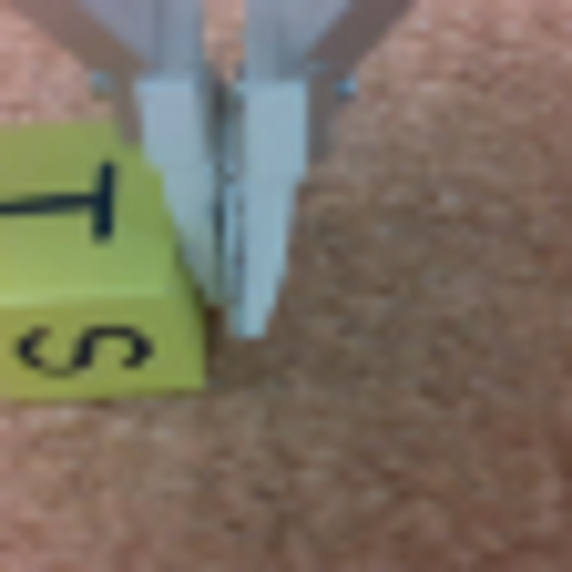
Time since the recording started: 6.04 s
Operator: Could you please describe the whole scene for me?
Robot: A pale grey gripper reaches down from the top of the view, with its two fingers close together. Beside it on the left is a yellow-green block with dark letters on its faces, partly cut off by the edge of the picture. Both are above or on a mottled brown surface.
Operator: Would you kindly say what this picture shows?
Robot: It is a blurry close-up of a robot gripper next to a lettered yellow-green block on a brown surface.
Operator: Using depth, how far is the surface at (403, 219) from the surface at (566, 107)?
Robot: Approx. 4.1 centimetres.
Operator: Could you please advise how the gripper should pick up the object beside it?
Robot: Open the fingers and grip opposite sides.
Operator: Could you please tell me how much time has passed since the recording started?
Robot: 6.04 s
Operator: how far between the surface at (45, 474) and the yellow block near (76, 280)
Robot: Approx. 5.5 centimetres.
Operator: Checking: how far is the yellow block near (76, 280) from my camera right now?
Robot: Approx. 22.7 centimetres.
